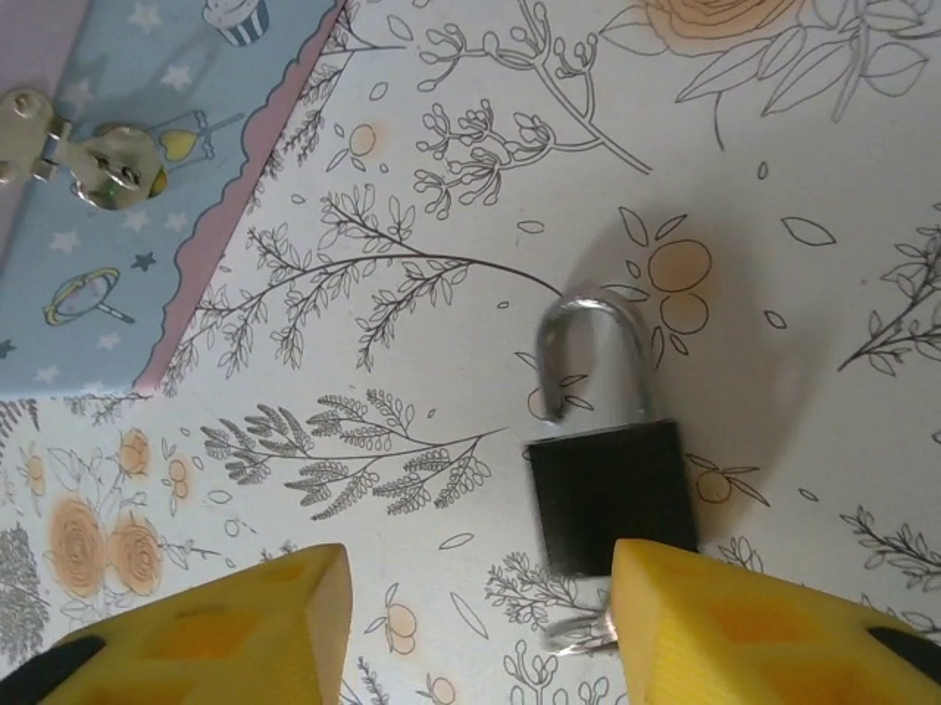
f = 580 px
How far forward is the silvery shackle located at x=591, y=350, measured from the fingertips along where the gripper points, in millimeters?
48 mm more.
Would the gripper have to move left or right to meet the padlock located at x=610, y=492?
My answer: right.
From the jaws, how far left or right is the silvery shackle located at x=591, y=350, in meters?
About 0.026 m to the right, I think.
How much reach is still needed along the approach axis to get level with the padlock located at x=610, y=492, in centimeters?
2.1 cm from the fingertips.
